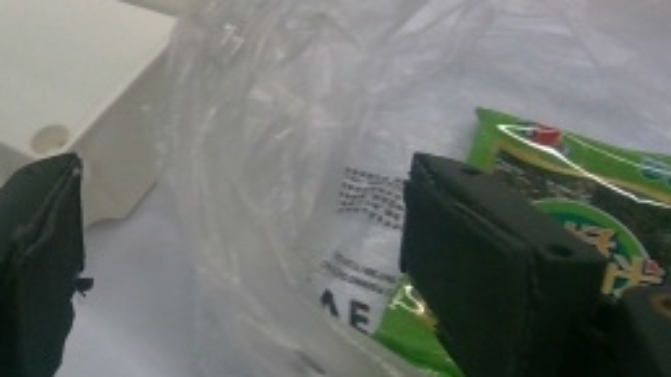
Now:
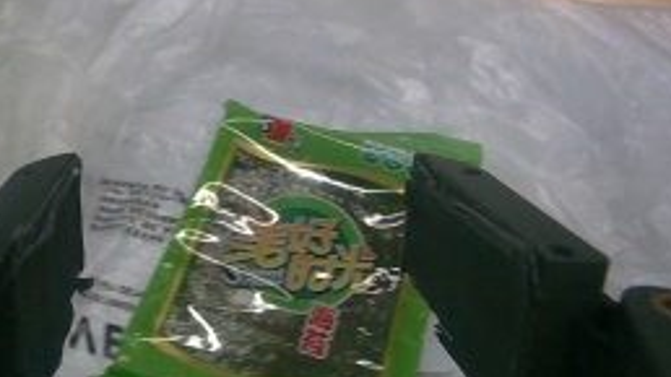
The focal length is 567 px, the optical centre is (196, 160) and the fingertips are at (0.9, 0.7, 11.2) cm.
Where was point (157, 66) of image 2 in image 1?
[398, 69]
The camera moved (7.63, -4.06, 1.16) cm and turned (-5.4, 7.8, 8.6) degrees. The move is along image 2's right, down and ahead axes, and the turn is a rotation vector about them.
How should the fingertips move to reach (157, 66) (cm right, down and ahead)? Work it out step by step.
Same point in image 1: (398, 69)
Lens distortion: small
With the camera's turn undone = (398, 69) rotated by (5.4, -7.8, -8.6) degrees = (299, -6)
Shift in x = 299 - 157 = 142 px
Pixels from centre = 299 - 196 = 103 px
Depth = (focal length · move right - pixels from centre · move ahead) / shift = (567 · 7.63 - 103 · 1.16) / 142 = (4326.21 - 119.48) / 142 = 4206.73 / 142 = 29.6 cm
Right of the camera = (x - centre x) · depth / focal length = (157 - 196) · 29.6 / 567 = -2.0 cm
Down from the camera = (y - centre y) · depth / focal length = (66 - 160) · 29.6 / 567 = -4.9 cm
Offset = (right, down, depth) - fingertips = (-2.0, -4.9, 29.6) - (0.9, 0.7, 11.2) = (-2.9, -5.6, 18.4) cm
Between the fingers? no
